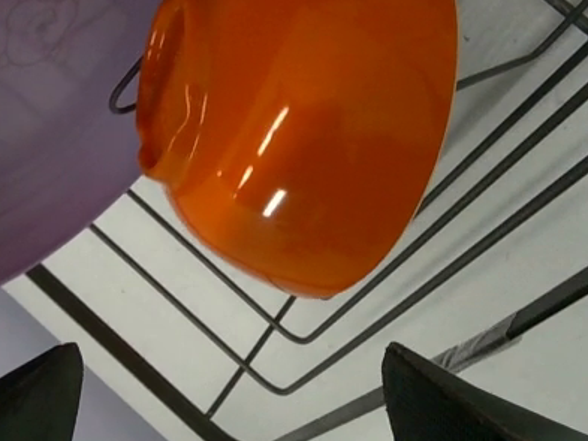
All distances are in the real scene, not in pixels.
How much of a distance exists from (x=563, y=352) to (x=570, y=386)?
21 millimetres

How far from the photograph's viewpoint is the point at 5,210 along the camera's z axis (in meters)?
0.202

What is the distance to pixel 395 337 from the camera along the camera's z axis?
0.323 metres

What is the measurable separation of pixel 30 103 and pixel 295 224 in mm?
110

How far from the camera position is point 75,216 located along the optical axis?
23.3 centimetres

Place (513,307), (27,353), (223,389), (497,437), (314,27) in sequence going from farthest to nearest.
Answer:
(27,353)
(223,389)
(513,307)
(314,27)
(497,437)

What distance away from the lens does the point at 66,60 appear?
0.668 ft

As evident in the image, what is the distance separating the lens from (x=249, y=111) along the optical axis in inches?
5.90

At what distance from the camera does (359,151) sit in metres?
0.145

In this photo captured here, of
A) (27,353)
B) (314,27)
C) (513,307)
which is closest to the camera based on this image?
(314,27)

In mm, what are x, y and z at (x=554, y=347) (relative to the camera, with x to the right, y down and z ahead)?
(117, 58, 273)

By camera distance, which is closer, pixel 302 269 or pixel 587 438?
pixel 587 438

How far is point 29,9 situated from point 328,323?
23.3 cm

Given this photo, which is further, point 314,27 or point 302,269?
point 302,269

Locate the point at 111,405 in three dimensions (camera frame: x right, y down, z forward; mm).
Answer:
(-202, 205, 619)

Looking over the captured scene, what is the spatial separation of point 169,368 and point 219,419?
0.061 metres

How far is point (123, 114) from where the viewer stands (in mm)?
233

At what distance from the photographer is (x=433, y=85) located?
143mm

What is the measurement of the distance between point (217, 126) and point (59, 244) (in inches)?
4.21

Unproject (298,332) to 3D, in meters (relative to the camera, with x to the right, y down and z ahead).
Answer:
(0.002, 0.070, 0.365)

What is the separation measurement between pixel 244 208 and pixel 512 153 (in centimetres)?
12.4

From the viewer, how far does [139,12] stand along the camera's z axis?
221 mm

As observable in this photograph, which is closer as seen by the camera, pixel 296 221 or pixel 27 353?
pixel 296 221
